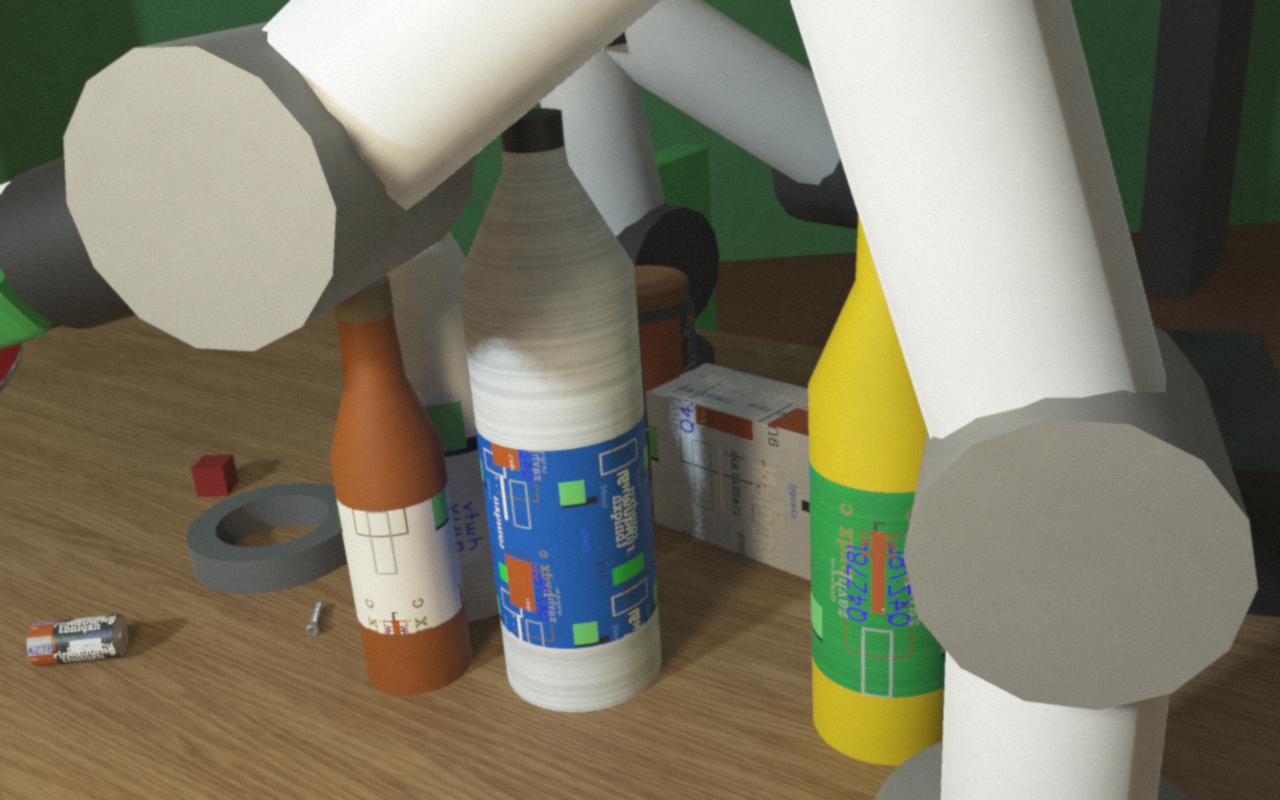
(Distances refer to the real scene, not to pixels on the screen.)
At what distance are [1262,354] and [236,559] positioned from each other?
2.272 ft

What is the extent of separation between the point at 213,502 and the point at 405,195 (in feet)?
1.831

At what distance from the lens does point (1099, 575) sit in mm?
393

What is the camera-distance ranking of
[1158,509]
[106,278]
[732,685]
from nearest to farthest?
[1158,509] < [106,278] < [732,685]

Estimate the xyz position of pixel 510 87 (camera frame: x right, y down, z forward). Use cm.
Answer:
(-4.4, -10.6, 41.3)

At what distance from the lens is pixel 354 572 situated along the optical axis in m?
0.664

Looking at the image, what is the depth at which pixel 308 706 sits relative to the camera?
2.226ft

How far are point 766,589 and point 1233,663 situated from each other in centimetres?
26.3

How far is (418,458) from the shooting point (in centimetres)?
63.8

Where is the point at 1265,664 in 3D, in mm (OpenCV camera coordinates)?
(336, 142, 657)

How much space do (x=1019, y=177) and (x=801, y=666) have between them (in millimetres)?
380

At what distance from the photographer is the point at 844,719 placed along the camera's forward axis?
1.979ft

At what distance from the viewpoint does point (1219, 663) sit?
2.166ft

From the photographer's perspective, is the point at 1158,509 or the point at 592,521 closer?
the point at 1158,509

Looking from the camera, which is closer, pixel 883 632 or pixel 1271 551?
pixel 883 632

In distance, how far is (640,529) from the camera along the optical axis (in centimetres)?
64.1

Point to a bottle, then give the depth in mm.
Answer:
(561, 431), 596 mm

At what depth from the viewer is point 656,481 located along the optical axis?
83.6 cm
